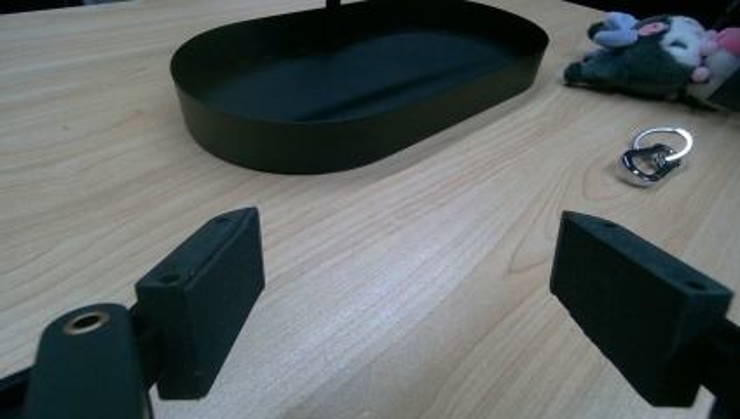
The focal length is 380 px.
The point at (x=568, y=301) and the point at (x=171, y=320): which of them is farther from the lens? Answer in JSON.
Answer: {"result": "point at (x=568, y=301)"}
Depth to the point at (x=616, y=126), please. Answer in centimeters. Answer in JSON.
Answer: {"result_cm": 26.1}
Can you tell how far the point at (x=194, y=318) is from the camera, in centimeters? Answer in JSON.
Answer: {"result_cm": 6.5}
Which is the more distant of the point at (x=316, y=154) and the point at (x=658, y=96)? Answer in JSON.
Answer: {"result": "point at (x=658, y=96)"}
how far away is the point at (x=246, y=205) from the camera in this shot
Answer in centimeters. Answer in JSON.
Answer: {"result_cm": 17.8}
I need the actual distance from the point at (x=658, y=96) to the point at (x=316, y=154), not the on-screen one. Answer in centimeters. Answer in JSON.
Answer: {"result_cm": 28.5}
